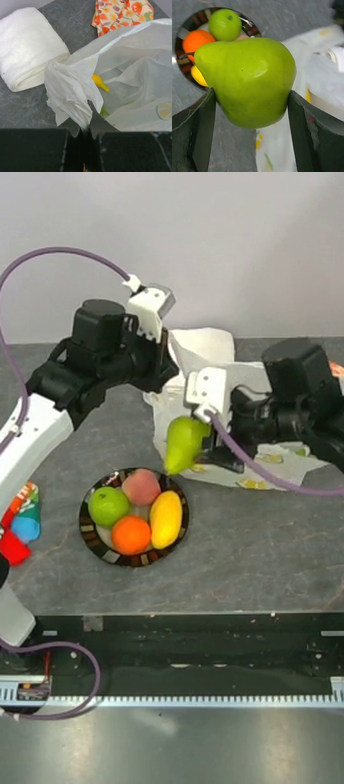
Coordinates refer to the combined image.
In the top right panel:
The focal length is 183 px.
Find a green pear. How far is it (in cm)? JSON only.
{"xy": [246, 77], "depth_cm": 12.1}
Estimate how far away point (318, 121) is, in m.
0.086
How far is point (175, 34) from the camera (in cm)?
45.4
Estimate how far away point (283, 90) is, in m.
0.131
